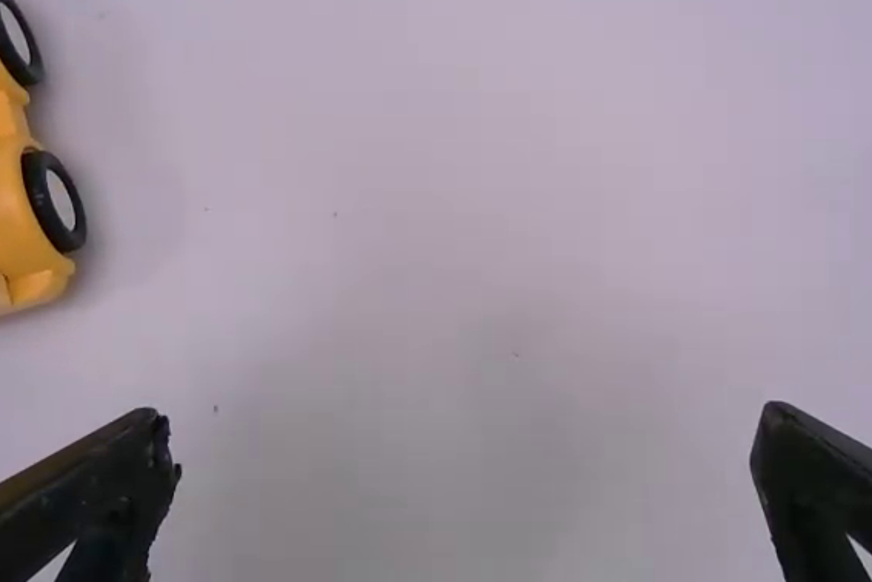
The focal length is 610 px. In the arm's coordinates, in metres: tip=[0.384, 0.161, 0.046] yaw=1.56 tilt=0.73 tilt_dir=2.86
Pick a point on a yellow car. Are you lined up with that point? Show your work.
Yellow car: pixel (23, 211)
Going straight down, the gripper lands at: (397, 410)
Error right in the picture ≈ -0.088 m
Error up in the picture ≈ 0.045 m
Picture right, in the arm's axes = (cos(yaw), sin(yaw)) = (cos(1.56), sin(1.56)) = (0.011, 1.000)
Picture up, in the arm's axes = (-sin(yaw), cos(yaw)) = (-1.000, 0.011)
Move = error right × picture right + error up × picture up = -0.088 × (0.011, 1.000) + 0.045 × (-1.000, 0.011) = (-0.046, -0.088) m
Goal = tip + move = (0.384, 0.161) + (-0.046, -0.088) = (0.338, 0.073) m
Distance to move = √((-0.046)² + (-0.088)²) = 0.099 m
Lined up (within 0.02 m)? 0.099 ≥ 0.02, so no
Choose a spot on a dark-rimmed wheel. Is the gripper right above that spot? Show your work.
Dark-rimmed wheel: pixel (54, 200)
Going straight down, the gripper lands at: (397, 410)
Error right in the picture ≈ -0.086 m
Error up in the picture ≈ 0.049 m
Picture right, in the arm's axes = (cos(yaw), sin(yaw)) = (cos(1.56), sin(1.56)) = (0.011, 1.000)
Picture up, in the arm's axes = (-sin(yaw), cos(yaw)) = (-1.000, 0.011)
Move = error right × picture right + error up × picture up = -0.086 × (0.011, 1.000) + 0.049 × (-1.000, 0.011) = (-0.050, -0.085) m
Goal = tip + move = (0.384, 0.161) + (-0.050, -0.085) = (0.334, 0.076) m
Distance to move = √((-0.050)² + (-0.085)²) = 0.099 m
Lined up (within 0.02 m)? 0.099 ≥ 0.02, so no
